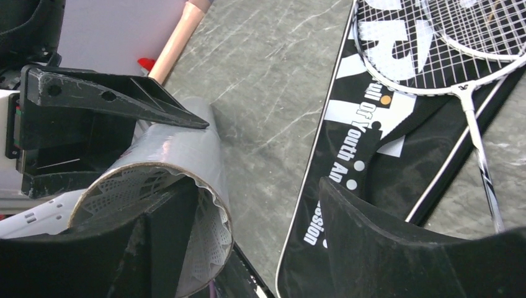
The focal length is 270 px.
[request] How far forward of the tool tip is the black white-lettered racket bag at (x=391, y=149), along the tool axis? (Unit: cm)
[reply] 11.5 centimetres from the fingertips.
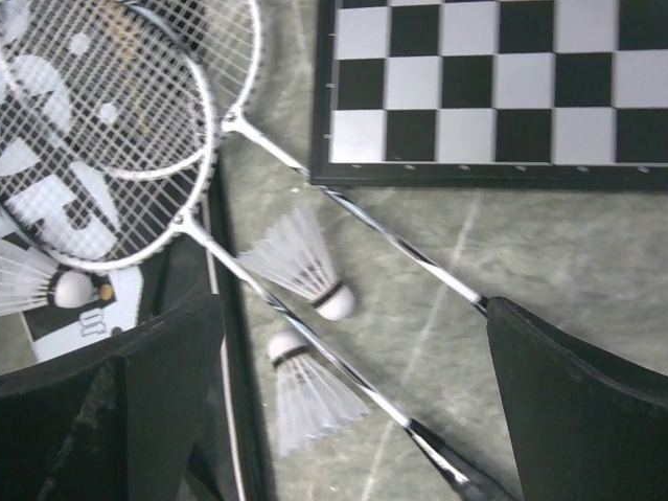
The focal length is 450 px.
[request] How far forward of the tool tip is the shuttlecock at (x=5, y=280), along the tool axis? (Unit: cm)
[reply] 10.6 centimetres from the fingertips.
